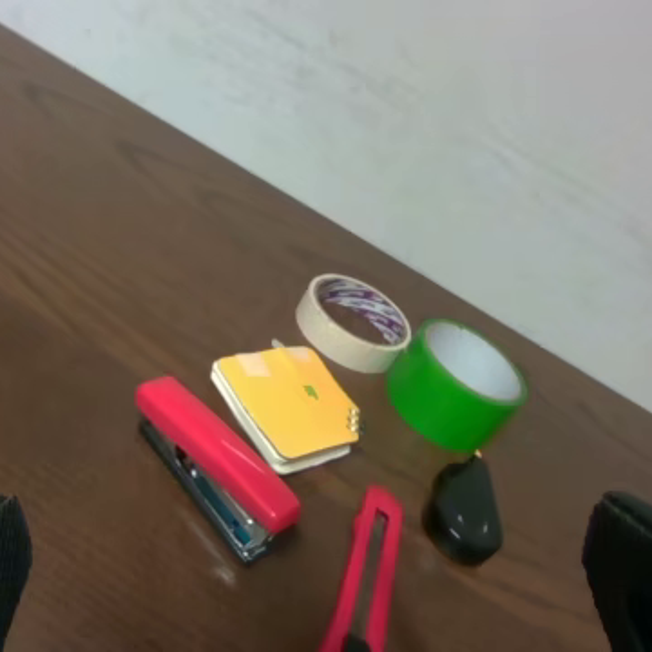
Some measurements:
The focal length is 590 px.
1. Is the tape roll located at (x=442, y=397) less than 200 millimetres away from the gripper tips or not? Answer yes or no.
No.
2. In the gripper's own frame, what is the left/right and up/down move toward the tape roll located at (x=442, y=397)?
Right: 91 millimetres, then down: 136 millimetres.
